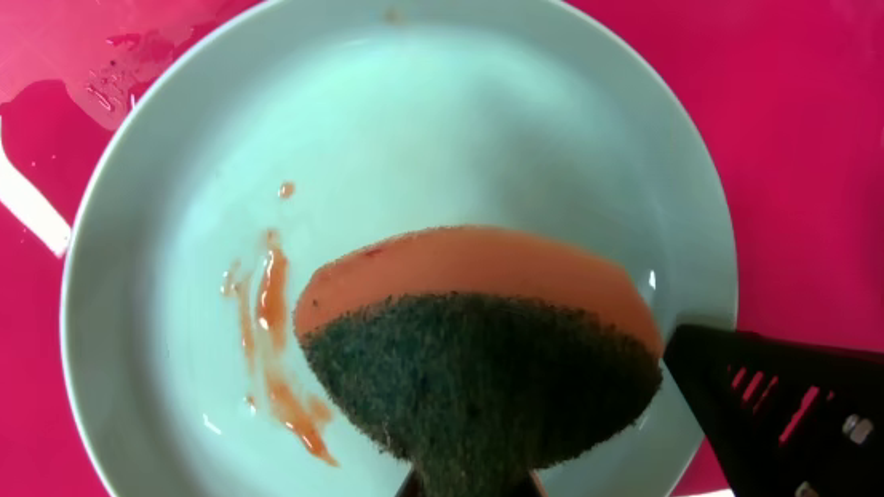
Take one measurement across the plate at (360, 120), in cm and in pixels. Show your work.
Actual size ≈ 18.3 cm
Edges: (79, 425), (649, 68)
Size in the image = √((649 − 79)² + (425 − 68)²) = 673 px
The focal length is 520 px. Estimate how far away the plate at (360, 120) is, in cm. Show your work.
Depth = focal length × actual size / size in the image = 520 × 18.3 / 673 = 14.1 cm
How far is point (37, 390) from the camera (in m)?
0.134
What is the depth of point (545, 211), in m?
0.162
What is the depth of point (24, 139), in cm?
12.5
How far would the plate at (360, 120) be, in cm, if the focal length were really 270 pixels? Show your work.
Depth = focal length × actual size / size in the image = 270 × 18.3 / 673 = 7.3 cm
